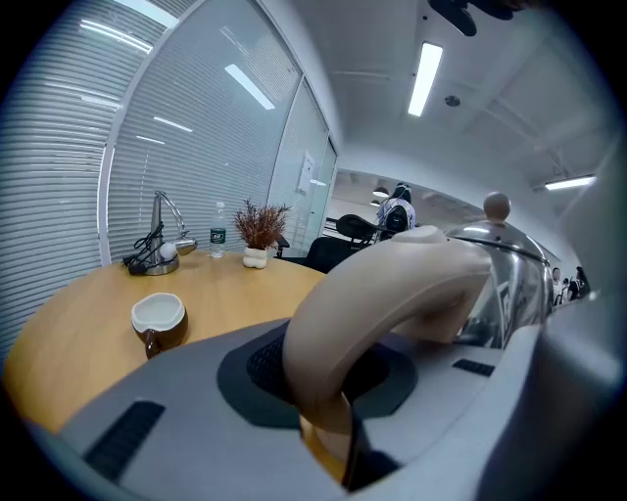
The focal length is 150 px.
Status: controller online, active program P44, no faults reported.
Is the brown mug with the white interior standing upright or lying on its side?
Standing upright
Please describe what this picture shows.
A wide-angle view of an office shows a wooden table with several objects on it, a shiny metal kettle with a large beige handle, and glass partitions with blinds.
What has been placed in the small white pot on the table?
A reddish-brown plant is in the small white pot.
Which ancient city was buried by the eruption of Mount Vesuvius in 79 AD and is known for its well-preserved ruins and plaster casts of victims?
Pompeii
Pixel [290, 122] to the handle at [383, 303], how far? Measure in meters. Just the number.
1.6
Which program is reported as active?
The active program is P44.
Depth estimate for pixel [206, 144], please. Measure in meters. Just the number.
0.6
